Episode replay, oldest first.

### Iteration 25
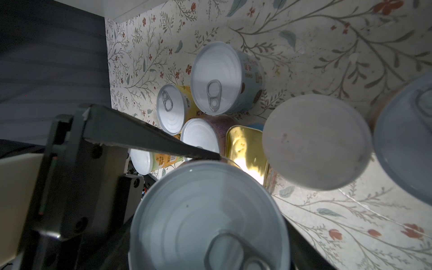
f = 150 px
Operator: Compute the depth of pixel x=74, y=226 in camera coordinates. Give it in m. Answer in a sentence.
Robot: Pixel x=74, y=226 sits 0.085 m from the camera.

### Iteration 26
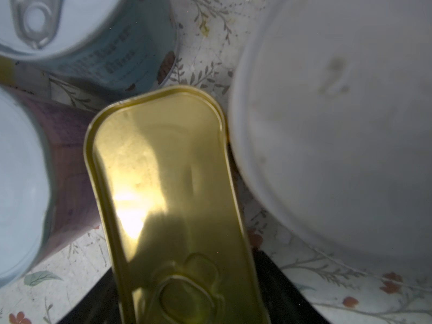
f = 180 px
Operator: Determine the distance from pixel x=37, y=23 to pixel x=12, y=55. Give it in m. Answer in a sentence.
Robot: The estimated distance from pixel x=12, y=55 to pixel x=37, y=23 is 0.013 m.
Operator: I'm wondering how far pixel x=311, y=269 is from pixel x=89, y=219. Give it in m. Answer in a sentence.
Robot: The distance of pixel x=89, y=219 from pixel x=311, y=269 is about 0.128 m.
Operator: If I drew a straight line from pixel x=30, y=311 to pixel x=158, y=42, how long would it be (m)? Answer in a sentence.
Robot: Between pixel x=30, y=311 and pixel x=158, y=42, the distance is 0.195 m.
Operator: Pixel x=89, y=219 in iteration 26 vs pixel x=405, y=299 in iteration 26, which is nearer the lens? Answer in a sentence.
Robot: Weighing pixel x=89, y=219 in iteration 26 against pixel x=405, y=299 in iteration 26 for camera distance, the nearer is pixel x=89, y=219 in iteration 26.

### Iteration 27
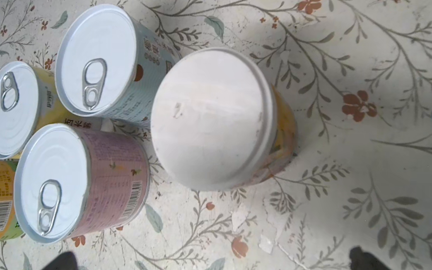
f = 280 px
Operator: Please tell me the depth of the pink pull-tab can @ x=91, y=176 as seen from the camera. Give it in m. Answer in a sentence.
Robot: The picture puts the pink pull-tab can @ x=91, y=176 at a depth of 0.181 m.
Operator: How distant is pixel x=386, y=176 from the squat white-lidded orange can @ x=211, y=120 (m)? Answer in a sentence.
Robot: The segment joining the squat white-lidded orange can @ x=211, y=120 and pixel x=386, y=176 has a length of 0.109 m.
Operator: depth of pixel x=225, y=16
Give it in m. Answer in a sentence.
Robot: In this image, the depth of pixel x=225, y=16 is roughly 0.218 m.
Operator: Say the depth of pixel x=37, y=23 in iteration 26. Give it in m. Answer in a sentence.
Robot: The z-distance from the camera to pixel x=37, y=23 in iteration 26 is 0.053 m.

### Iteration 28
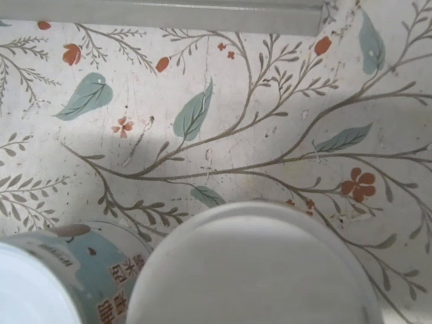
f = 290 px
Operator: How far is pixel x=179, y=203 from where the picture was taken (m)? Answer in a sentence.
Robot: From the viewpoint of this photo, pixel x=179, y=203 is 0.155 m away.
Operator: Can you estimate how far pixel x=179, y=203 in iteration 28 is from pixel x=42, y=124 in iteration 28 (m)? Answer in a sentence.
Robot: A straight line from pixel x=42, y=124 in iteration 28 to pixel x=179, y=203 in iteration 28 would be 0.088 m long.
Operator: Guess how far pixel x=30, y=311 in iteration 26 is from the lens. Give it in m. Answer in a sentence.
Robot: In camera coordinates, pixel x=30, y=311 in iteration 26 has a depth of 0.121 m.
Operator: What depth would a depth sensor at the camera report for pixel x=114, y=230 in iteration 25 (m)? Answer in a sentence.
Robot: Pixel x=114, y=230 in iteration 25 sits 0.122 m from the camera.
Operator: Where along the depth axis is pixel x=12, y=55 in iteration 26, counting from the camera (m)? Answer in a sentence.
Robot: From the lens, pixel x=12, y=55 in iteration 26 is about 0.052 m away.
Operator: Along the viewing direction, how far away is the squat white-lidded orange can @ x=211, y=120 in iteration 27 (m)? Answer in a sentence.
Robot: The distance between the lens and the squat white-lidded orange can @ x=211, y=120 in iteration 27 is 0.130 m.
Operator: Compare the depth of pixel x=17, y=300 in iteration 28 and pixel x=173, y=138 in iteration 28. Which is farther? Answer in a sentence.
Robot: Of the two, pixel x=17, y=300 in iteration 28 and pixel x=173, y=138 in iteration 28, the farther is pixel x=173, y=138 in iteration 28.
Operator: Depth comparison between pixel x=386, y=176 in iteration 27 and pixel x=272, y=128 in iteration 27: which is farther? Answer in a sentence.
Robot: Of pixel x=386, y=176 in iteration 27 and pixel x=272, y=128 in iteration 27, the one with the larger depth is pixel x=386, y=176 in iteration 27.
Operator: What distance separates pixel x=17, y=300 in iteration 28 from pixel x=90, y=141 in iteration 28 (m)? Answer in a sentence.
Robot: The straight-line distance between pixel x=17, y=300 in iteration 28 and pixel x=90, y=141 in iteration 28 is 0.085 m.
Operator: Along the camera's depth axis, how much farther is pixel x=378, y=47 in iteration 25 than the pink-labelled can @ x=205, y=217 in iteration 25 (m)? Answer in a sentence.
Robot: The depth of pixel x=378, y=47 in iteration 25 minus the depth of the pink-labelled can @ x=205, y=217 in iteration 25 comes out to 0.055 m.
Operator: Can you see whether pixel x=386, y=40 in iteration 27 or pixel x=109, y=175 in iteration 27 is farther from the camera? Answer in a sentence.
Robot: Of pixel x=386, y=40 in iteration 27 and pixel x=109, y=175 in iteration 27, the one with the larger depth is pixel x=109, y=175 in iteration 27.
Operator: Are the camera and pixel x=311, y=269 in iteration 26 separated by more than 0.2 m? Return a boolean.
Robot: False
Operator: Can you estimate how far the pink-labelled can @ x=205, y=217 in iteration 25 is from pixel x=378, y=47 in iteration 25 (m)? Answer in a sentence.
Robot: Pixel x=378, y=47 in iteration 25 and the pink-labelled can @ x=205, y=217 in iteration 25 sit about 0.188 m from each other.
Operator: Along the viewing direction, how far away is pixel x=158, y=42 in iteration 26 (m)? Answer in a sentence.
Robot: Relative to the camera, pixel x=158, y=42 in iteration 26 sits at a depth of 0.081 m.
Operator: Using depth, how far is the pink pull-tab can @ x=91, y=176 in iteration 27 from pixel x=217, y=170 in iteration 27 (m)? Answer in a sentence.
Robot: The estimated distance from pixel x=217, y=170 in iteration 27 to the pink pull-tab can @ x=91, y=176 in iteration 27 is 0.097 m.
